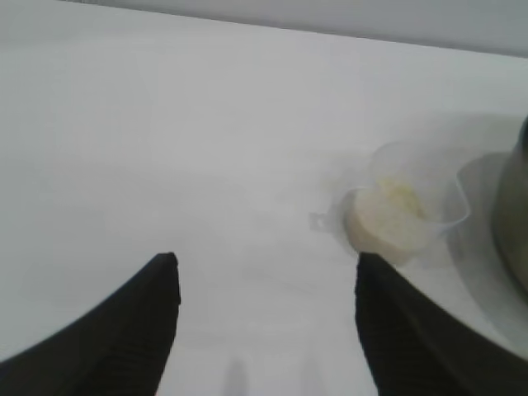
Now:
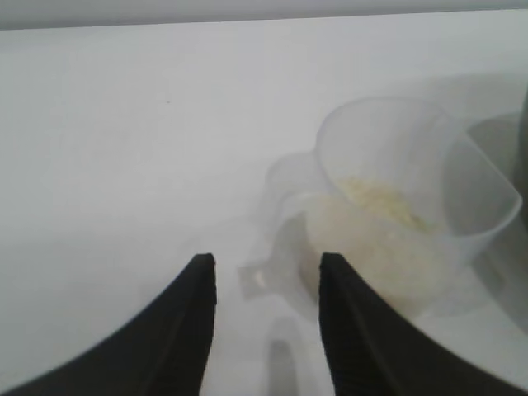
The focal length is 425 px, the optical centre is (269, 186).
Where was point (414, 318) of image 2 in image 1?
[403, 264]
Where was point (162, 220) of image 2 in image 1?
[267, 178]
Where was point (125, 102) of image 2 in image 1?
[248, 92]
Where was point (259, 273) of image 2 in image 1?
[320, 220]
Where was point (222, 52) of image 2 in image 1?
[315, 62]
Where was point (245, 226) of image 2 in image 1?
[315, 191]
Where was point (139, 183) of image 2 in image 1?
[255, 151]
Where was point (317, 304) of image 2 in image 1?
[350, 244]
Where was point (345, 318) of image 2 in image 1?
on the gripper
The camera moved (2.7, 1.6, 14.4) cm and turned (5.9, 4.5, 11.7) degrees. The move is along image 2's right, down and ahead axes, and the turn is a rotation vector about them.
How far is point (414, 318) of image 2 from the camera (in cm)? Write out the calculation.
Same point in image 1: (403, 264)
Lens distortion: small
With the camera's turn undone = (403, 264) rotated by (-5.9, -4.5, -11.7) degrees = (387, 282)
Shift in y = 282 - 318 = -36 px
Pixels from centre = 282 - 186 = 96 px
Depth = (focal length × move down - pixels from centre × move ahead) / shift = (425 × 1.6 - 96 × 14.4) / (-36) = (680 - 1382.4) / (-36) = -702.4 / (-36) = 19.5 cm
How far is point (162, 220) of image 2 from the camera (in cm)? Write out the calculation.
Same point in image 1: (267, 178)
Lens distortion: small
With the camera's turn undone = (267, 178) rotated by (-5.9, -4.5, -11.7) degrees = (237, 226)
Shift in x = 237 - 162 = 75 px
Pixels from centre = 237 - 269 = -32 px
Depth = (focal length × move right - pixels from centre × move ahead) / shift = (425 × 2.7 - (-32) × 14.4) / 75 = (1147.5 - (-460.8)) / 75 = 1608.3 / 75 = 21.4 cm
